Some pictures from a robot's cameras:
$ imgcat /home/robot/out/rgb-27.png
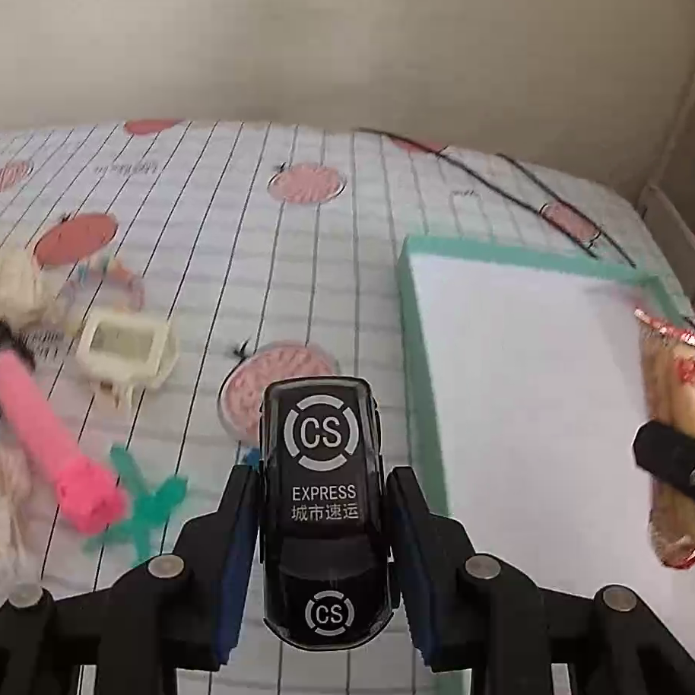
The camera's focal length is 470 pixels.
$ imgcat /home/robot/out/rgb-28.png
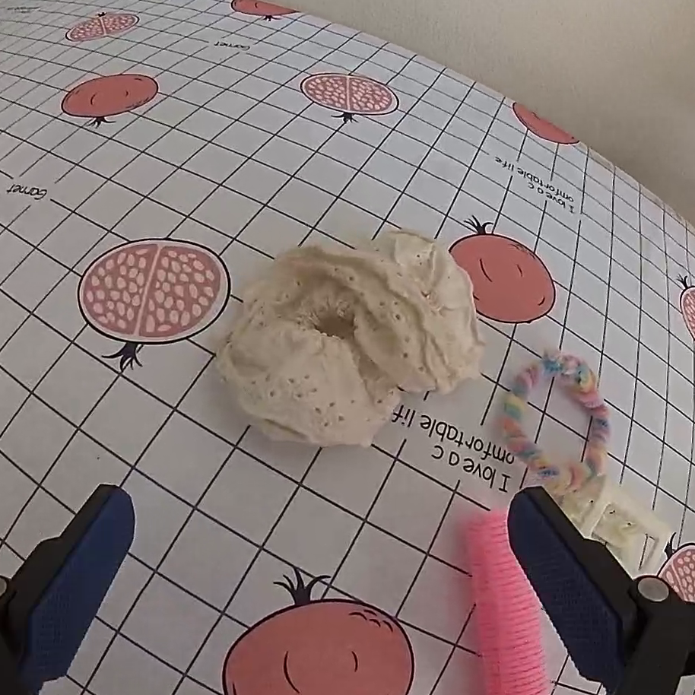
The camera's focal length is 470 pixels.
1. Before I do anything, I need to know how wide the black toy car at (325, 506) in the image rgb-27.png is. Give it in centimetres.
~2.8 centimeters.
